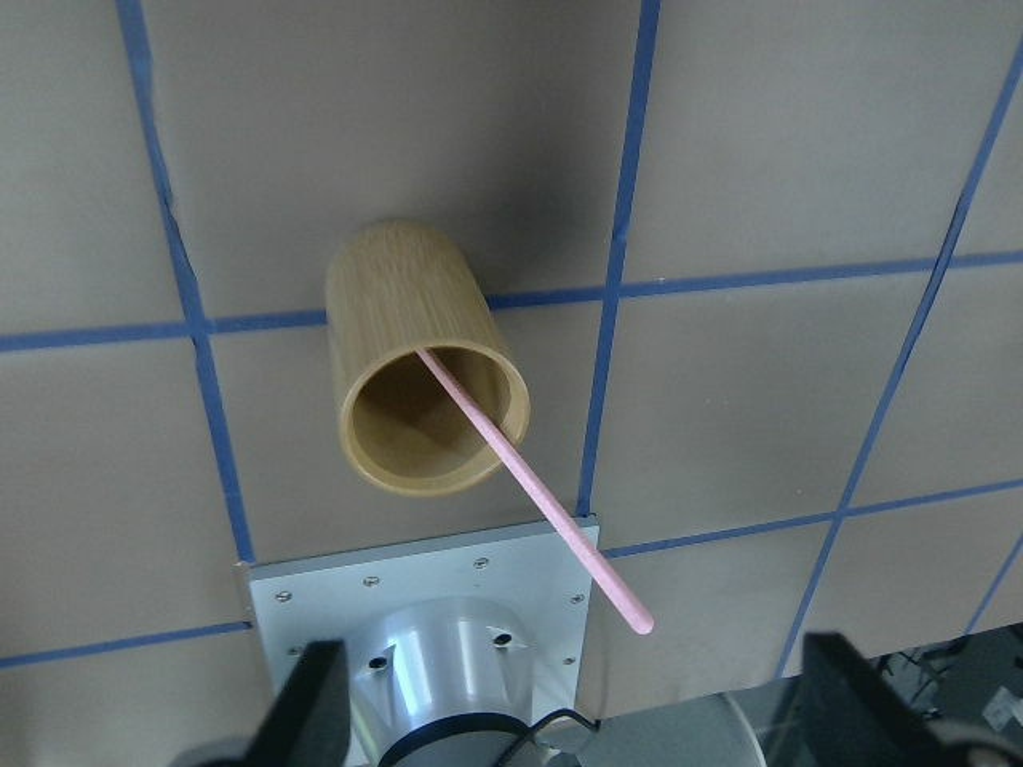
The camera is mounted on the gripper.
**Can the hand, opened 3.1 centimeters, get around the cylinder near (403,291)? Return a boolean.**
false

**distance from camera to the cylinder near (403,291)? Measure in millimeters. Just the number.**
330

